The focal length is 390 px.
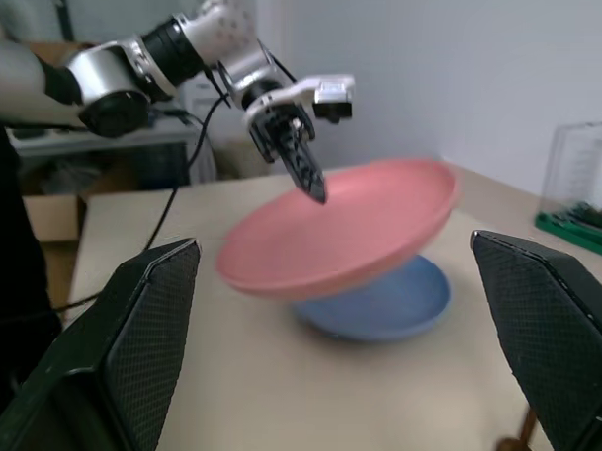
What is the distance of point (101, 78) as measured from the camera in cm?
36.7

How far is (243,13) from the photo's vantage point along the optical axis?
38.6cm

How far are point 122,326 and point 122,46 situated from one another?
399mm

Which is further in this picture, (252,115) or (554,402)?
(252,115)

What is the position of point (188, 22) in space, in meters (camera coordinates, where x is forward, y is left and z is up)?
(0.374, 0.109, 0.198)

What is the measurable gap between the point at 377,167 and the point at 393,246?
0.604 ft

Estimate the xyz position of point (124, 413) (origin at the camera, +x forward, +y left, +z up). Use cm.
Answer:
(6.0, 2.8, -2.9)

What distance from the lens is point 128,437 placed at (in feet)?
0.202

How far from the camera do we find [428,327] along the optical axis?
0.358 metres

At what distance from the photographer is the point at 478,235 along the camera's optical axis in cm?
10.1

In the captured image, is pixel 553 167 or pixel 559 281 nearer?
pixel 559 281

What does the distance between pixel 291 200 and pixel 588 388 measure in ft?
1.197

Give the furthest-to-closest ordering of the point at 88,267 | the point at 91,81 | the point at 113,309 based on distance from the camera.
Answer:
the point at 88,267 → the point at 91,81 → the point at 113,309

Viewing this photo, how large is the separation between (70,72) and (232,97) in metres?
0.151

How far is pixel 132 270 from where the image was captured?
0.239ft

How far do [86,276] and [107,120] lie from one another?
0.674ft

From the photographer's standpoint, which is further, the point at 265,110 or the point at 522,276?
the point at 265,110

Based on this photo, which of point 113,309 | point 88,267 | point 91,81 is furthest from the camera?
point 88,267

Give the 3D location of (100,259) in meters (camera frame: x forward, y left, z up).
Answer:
(0.511, 0.264, -0.044)

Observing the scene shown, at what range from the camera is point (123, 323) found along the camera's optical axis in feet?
0.202

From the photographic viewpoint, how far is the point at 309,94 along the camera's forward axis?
1.177 ft

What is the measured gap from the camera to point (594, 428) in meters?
0.061

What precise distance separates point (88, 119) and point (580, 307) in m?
0.427
